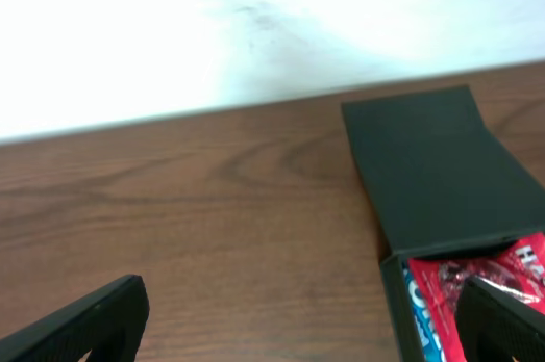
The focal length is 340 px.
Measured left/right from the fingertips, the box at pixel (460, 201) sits 19 centimeters to the right.
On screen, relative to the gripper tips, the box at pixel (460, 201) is higher.
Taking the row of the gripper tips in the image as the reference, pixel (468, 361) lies below it.
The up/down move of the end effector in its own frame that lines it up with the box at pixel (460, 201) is 13 centimeters down.
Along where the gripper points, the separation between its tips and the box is 27 centimeters.
